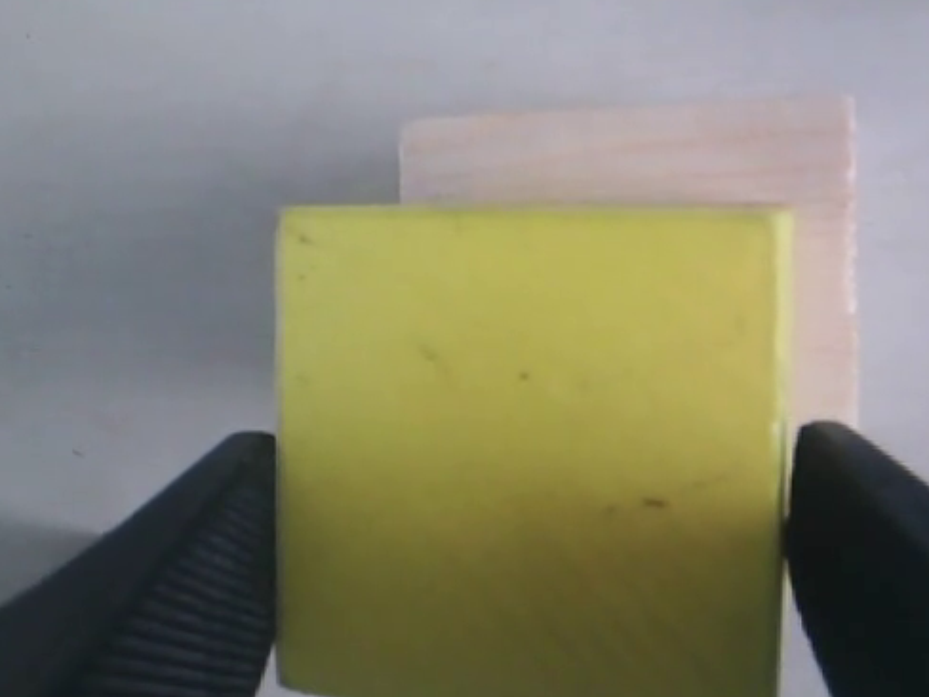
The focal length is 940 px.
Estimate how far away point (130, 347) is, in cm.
29.5
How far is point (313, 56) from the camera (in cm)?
27.0
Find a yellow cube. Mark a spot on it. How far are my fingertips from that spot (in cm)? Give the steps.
Where the fingertips would meet: at (537, 499), depth ≈ 12.0 cm
Yellow cube: at (532, 397), depth ≈ 10.4 cm
Forward = object depth − fingertip depth = 10.4 − 12.0 = -1.6 cm
Right of the fingertips ≈ -0.1 cm
Down from the fingertips ≈ -1.6 cm
Total distance = √(forward² + right² + down²) = √((-1.6)² + (-0.1)² + (-1.6)²) = 2.3 cm
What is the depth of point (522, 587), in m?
0.105
